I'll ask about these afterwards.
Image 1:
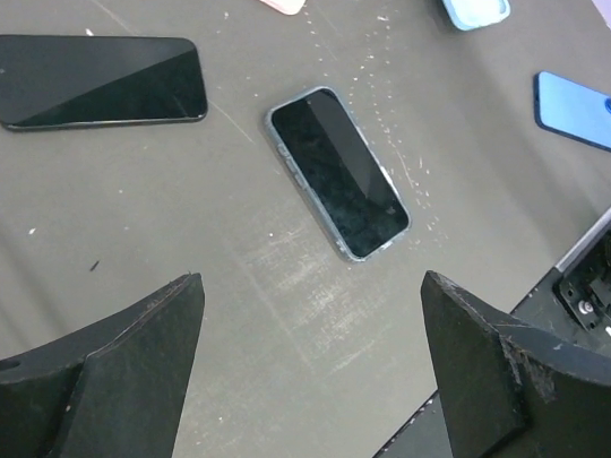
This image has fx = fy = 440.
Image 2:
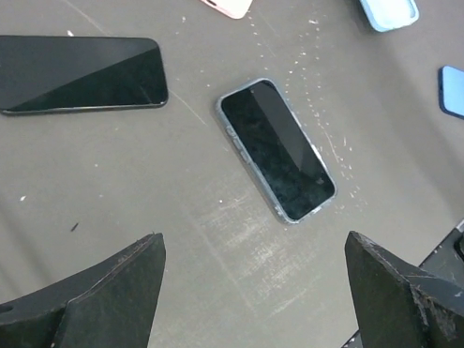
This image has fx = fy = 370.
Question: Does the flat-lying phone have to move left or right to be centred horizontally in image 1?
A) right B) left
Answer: A

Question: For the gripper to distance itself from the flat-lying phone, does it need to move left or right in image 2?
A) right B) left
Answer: A

